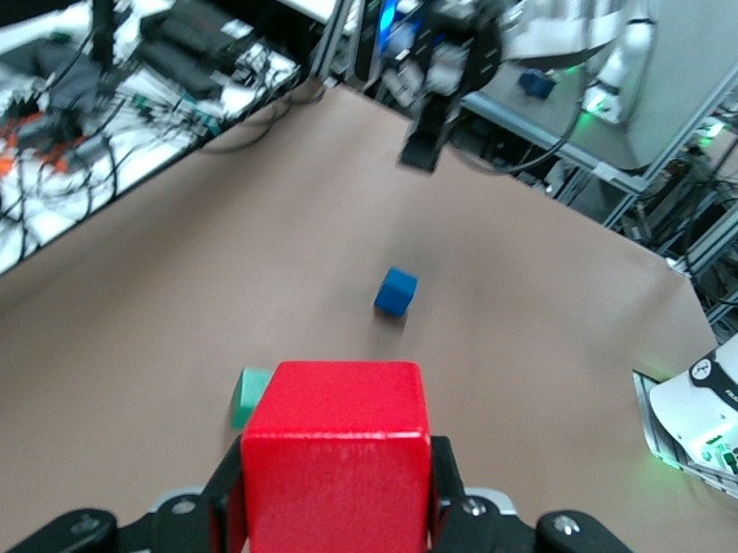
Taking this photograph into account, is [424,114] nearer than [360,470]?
No

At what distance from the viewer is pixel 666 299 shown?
128.6cm

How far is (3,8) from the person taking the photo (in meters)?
0.771

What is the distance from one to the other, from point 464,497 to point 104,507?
474mm

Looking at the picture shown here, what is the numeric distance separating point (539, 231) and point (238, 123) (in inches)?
30.56

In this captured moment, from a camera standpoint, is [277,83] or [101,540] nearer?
[101,540]

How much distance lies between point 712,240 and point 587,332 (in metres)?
0.660

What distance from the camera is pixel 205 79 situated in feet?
3.548

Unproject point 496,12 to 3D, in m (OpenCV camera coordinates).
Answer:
(0.113, -0.234, 0.438)

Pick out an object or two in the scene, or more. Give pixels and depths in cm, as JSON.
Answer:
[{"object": "blue cube", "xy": [396, 292], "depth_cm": 80.3}]

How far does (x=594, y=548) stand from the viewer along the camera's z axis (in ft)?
0.323

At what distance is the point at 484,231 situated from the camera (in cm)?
116.7

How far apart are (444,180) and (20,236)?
0.922 metres

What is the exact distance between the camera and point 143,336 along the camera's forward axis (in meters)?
0.617

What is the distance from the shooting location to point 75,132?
76.9 centimetres

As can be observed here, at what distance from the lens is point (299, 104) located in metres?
1.266

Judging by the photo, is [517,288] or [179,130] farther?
[517,288]

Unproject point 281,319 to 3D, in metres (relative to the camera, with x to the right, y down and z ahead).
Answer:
(-0.126, 0.062, 0.726)
